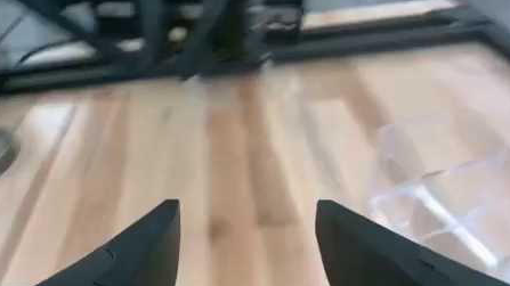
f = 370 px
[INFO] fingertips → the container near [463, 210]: 288 mm
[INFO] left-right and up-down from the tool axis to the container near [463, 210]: 202 mm right; 103 mm down
